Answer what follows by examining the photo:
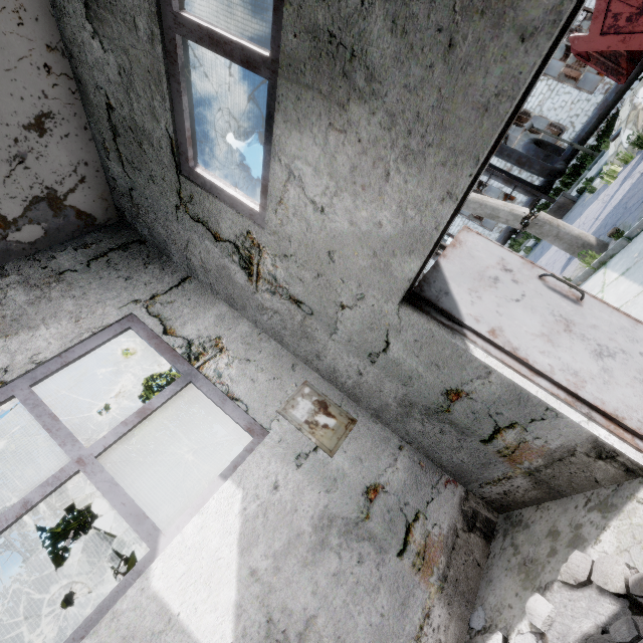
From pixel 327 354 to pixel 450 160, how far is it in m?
2.51

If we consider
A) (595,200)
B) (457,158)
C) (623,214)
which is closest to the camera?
(457,158)

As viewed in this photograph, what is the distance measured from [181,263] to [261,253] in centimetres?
198

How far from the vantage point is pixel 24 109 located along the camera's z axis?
369cm

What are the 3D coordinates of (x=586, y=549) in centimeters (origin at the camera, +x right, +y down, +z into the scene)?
(199, 171, 242)

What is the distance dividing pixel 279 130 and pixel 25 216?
13.1 feet

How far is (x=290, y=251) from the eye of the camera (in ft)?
10.8

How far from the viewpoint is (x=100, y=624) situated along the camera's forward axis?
2.53 metres

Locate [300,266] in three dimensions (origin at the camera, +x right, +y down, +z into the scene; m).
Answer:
(-0.21, -0.57, 3.34)

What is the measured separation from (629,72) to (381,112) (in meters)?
11.0

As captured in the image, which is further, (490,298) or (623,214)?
(623,214)

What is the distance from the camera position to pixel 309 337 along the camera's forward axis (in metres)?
3.96

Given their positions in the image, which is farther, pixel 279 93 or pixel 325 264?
pixel 325 264

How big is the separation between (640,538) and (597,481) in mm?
562

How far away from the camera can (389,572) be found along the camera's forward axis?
312 cm

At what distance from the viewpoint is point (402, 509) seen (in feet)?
11.5

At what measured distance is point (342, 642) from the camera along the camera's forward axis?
2.75 metres

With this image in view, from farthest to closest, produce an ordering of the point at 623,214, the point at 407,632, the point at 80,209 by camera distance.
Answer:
1. the point at 623,214
2. the point at 80,209
3. the point at 407,632

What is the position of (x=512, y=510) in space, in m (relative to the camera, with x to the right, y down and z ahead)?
(2.08, 2.06, 3.50)

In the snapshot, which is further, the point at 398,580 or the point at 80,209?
the point at 80,209

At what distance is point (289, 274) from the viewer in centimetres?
352

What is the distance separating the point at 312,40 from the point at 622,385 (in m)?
3.47

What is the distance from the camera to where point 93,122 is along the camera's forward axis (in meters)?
4.16
